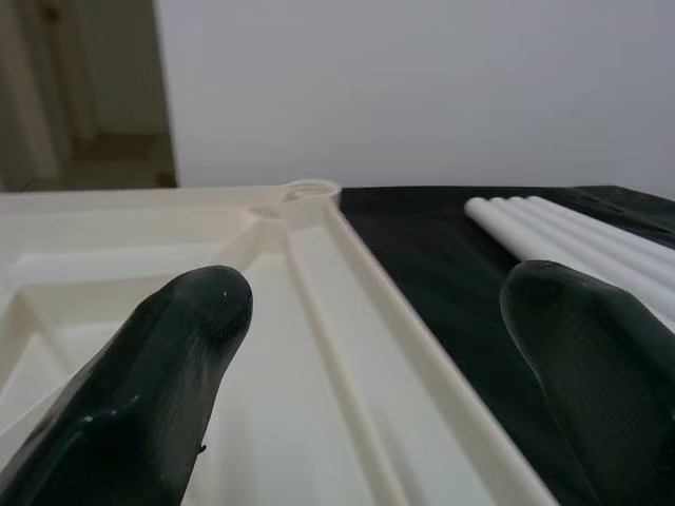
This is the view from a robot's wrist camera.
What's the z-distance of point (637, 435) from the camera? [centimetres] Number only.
6.1
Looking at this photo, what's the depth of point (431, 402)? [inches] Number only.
8.0
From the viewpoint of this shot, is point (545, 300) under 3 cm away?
No
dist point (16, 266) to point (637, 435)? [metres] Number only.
0.367
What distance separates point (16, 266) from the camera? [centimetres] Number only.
30.3
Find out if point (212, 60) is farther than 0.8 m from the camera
No
